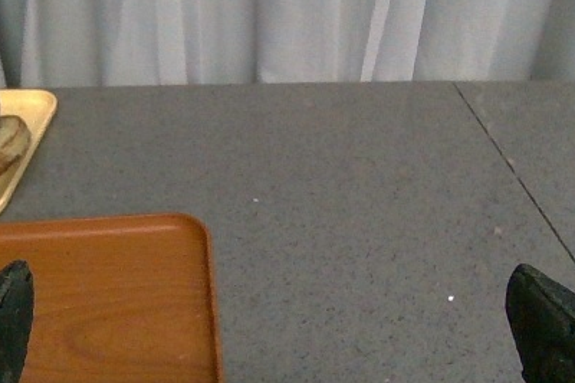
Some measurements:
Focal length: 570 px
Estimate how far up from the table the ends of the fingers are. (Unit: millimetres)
240
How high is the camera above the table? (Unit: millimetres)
314
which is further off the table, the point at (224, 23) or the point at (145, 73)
point at (224, 23)
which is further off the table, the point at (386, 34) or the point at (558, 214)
point at (386, 34)
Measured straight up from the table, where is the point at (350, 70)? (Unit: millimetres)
22
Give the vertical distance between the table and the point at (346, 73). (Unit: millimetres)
17
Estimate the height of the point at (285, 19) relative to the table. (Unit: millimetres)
88
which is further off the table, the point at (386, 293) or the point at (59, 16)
point at (59, 16)
